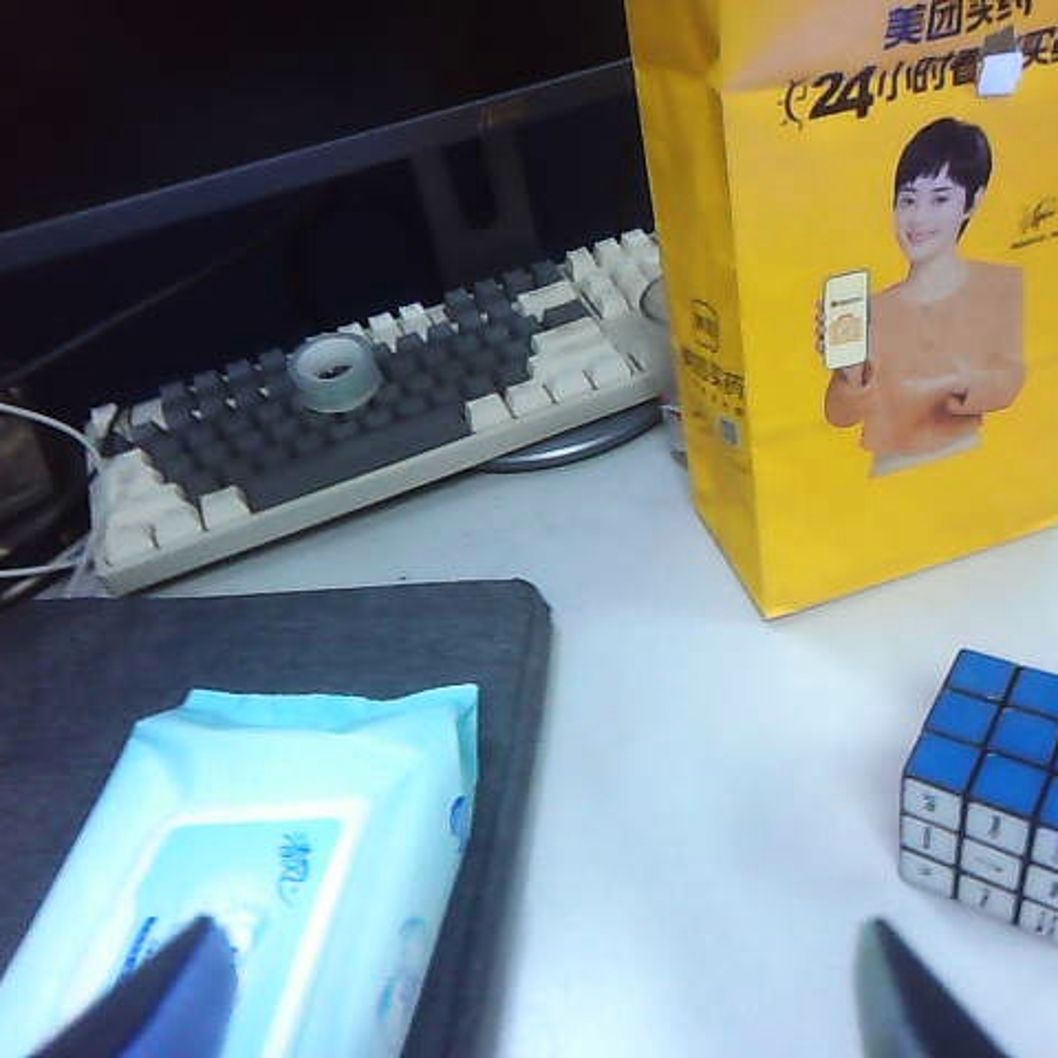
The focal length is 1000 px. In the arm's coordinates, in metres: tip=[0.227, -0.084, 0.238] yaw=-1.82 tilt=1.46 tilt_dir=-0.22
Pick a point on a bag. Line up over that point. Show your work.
Bag: pixel (882, 289)
Where the gripper would land: below the picture
Gap right in the picture ≈ 0.082 m
Gap up in the picture ≈ 0.289 m
Picture right, in the arm's axes = (cos(yaw), sin(yaw)) = (cos(-1.82), sin(-1.82)) = (-0.247, -0.969)
Picture up, in the arm's axes = (-sin(yaw), cos(yaw)) = (0.969, -0.247)
Move = gap right × picture right + gap up × picture up = 0.082 × (-0.247, -0.969) + 0.289 × (0.969, -0.247) = (0.260, -0.151) m
Goal = tip + move = (0.227, -0.084) + (0.260, -0.151) = (0.487, -0.235) m
Length of the move = √(0.260² + (-0.151)²) = 0.301 m
Lined up to begin with (within 0.02 m)? 0.301 ≥ 0.02, so no
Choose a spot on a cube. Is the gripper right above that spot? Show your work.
Cube: pixel (1019, 796)
Where the gripper would land: below the picture
Gap right in the picture ≈ 0.087 m
Gap up in the picture ≈ 0.138 m
Picture right, in the arm's axes = (cos(yaw), sin(yaw)) = (cos(-1.82), sin(-1.82)) = (-0.247, -0.969)
Picture up, in the arm's axes = (-sin(yaw), cos(yaw)) = (0.969, -0.247)
Move = gap right × picture right + gap up × picture up = 0.087 × (-0.247, -0.969) + 0.138 × (0.969, -0.247) = (0.112, -0.118) m
Goal = tip + move = (0.227, -0.084) + (0.112, -0.118) = (0.339, -0.202) m
Length of the move = √(0.112² + (-0.118)²) = 0.163 m
Lined up (within 0.02 m)? 0.163 ≥ 0.02, so no
